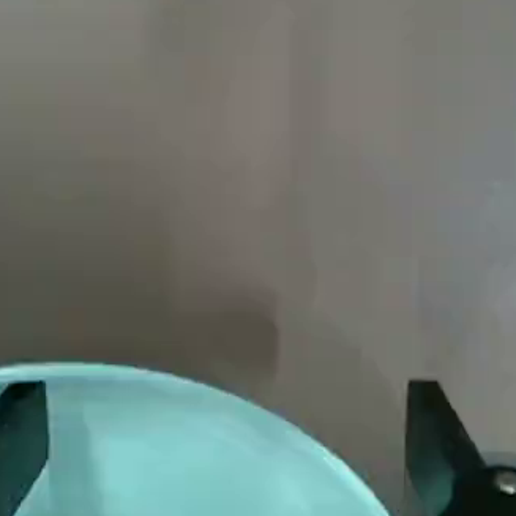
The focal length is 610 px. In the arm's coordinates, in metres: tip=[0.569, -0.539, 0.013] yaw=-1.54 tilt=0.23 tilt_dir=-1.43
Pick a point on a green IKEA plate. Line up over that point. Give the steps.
Green IKEA plate: at (152, 482)
Where the gripper would land: (230, 388)
Error right in the image: about -0.021 m
Error up in the image: about -0.021 m
Image right, in the arm's axes = (cos(yaw), sin(yaw)) = (cos(-1.54), sin(-1.54)) = (0.031, -1.000)
Image up, in the arm's axes = (-sin(yaw), cos(yaw)) = (1.000, 0.031)
Move = error right * image right + error up * image up = -0.021 * (0.031, -1.000) + (-0.021) * (1.000, 0.031) = (-0.022, 0.020) m
Target = tip + move = (0.569, -0.539) + (-0.022, 0.020) = (0.547, -0.519) m
Distance to move = sqrt((-0.022)^2 + 0.020^2) = 0.030 m
Lined up to begin with (within 0.02 m)? 0.030 >= 0.02, so no
